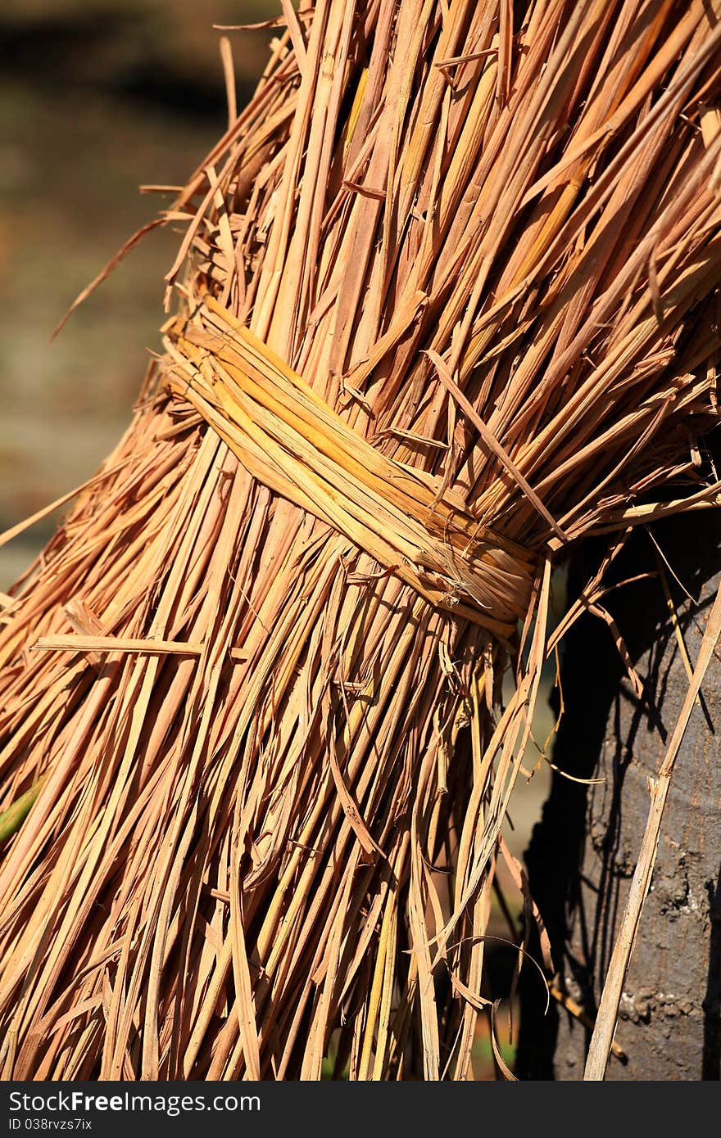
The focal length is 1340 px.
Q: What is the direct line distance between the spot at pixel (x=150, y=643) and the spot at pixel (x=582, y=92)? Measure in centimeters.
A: 19.3 centimeters
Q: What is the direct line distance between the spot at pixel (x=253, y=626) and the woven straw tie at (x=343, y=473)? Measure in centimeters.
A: 5.2 centimeters
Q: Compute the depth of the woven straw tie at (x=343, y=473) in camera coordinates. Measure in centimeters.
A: 37.5 centimeters
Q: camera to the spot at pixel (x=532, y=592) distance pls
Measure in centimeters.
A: 40.5 centimeters
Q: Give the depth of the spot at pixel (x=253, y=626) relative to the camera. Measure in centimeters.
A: 38.8 centimeters
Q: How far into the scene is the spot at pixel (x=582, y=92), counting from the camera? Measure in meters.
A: 0.357 meters
